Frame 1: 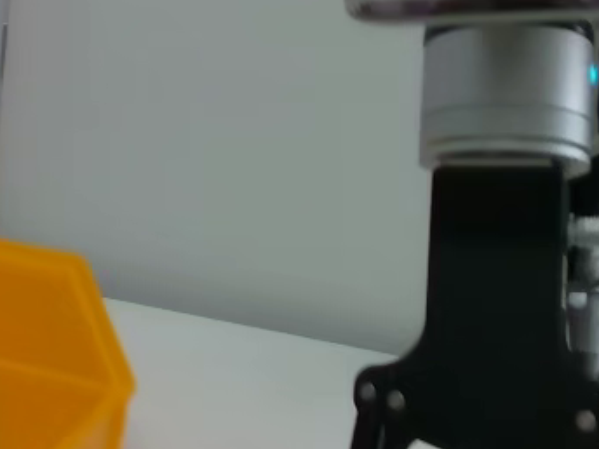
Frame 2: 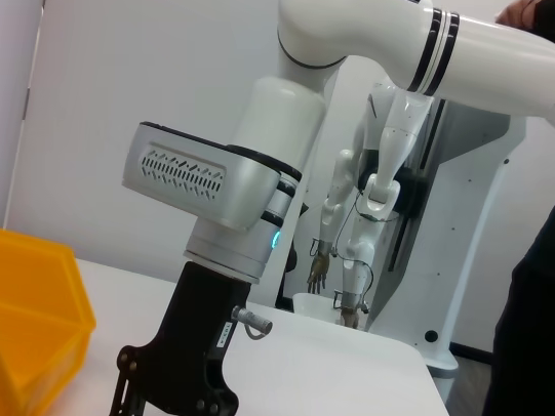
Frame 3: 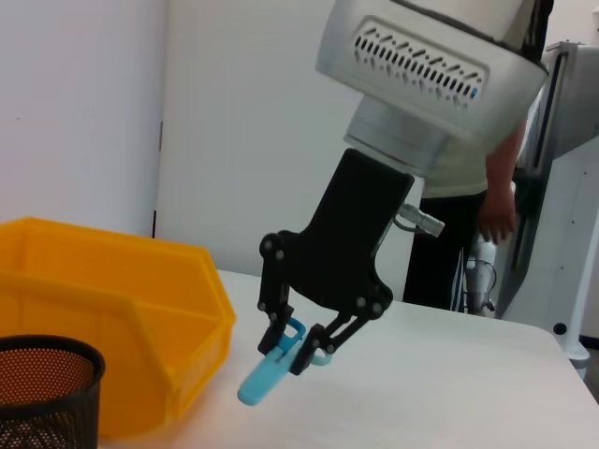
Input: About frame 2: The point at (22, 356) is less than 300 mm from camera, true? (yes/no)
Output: No
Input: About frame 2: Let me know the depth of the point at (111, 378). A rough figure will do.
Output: 567 mm
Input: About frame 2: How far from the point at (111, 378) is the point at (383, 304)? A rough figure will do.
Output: 1698 mm
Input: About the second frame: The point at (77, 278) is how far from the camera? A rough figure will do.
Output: 517 mm
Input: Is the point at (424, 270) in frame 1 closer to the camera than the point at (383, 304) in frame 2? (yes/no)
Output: Yes
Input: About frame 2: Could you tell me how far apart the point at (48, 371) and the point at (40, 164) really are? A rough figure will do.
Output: 484 mm
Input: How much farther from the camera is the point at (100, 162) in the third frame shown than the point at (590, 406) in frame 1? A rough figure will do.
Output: 385 mm
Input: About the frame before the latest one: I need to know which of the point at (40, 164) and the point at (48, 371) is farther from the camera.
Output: The point at (40, 164)
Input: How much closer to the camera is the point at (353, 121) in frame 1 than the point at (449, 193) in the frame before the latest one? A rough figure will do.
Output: 1239 mm
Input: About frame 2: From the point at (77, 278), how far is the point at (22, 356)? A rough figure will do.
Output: 80 mm
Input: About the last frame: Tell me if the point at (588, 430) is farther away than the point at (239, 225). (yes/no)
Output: No
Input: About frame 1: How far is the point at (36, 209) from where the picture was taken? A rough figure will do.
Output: 890 mm
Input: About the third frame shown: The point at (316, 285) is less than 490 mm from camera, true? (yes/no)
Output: Yes
